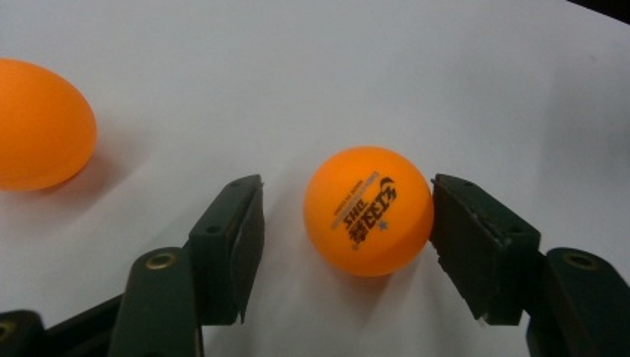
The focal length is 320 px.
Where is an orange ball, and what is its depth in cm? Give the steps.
Location: (46, 116)
Endpoints: (48, 70), (48, 186)
Span in pixels = 186 - 70 = 116 px
True span ≈ 3.5 cm
Depth = focal length × true span / span in pixels = 320 × 3.5 / 116 = 9.7 cm
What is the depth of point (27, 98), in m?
0.088
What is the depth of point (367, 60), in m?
0.184
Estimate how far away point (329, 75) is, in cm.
17.1
